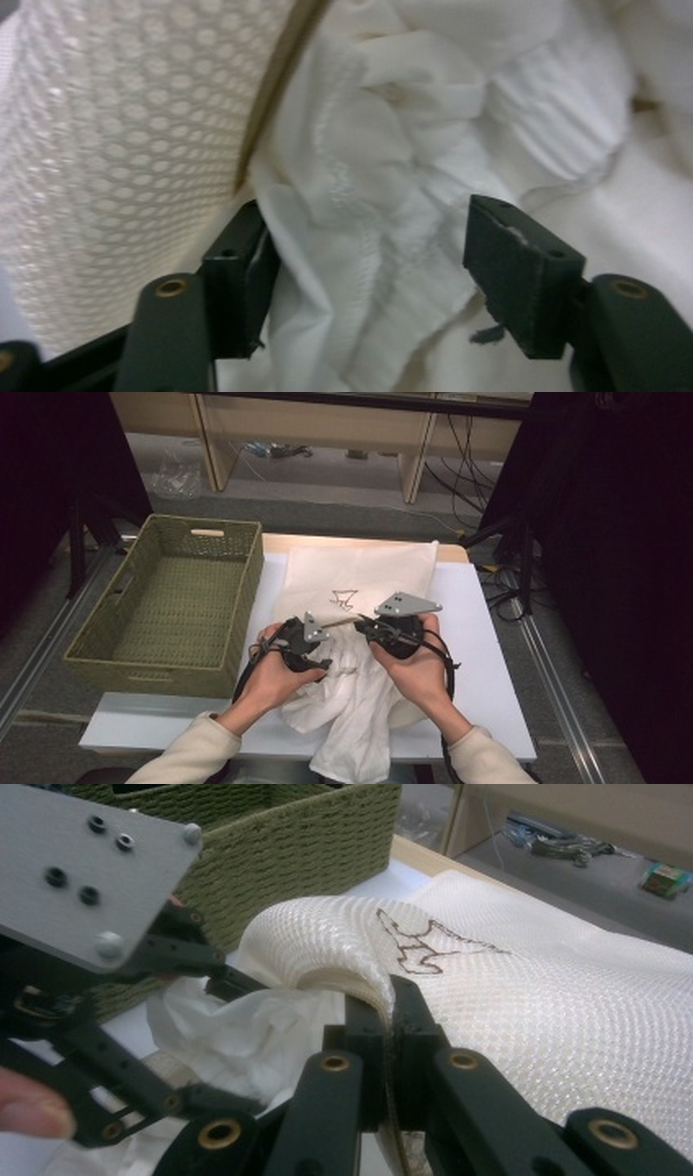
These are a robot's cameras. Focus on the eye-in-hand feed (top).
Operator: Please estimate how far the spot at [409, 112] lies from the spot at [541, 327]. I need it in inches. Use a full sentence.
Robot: The spot at [409, 112] and the spot at [541, 327] are 2.3 inches apart.
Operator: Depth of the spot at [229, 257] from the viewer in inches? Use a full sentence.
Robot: The spot at [229, 257] is at a depth of 2.9 inches.
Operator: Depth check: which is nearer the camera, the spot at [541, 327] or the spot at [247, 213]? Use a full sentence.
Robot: The spot at [541, 327] and the spot at [247, 213] differ in depth, and the closer of them is the spot at [541, 327].
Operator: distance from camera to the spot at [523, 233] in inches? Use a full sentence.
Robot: In this image, the depth of the spot at [523, 233] is roughly 3.1 inches.
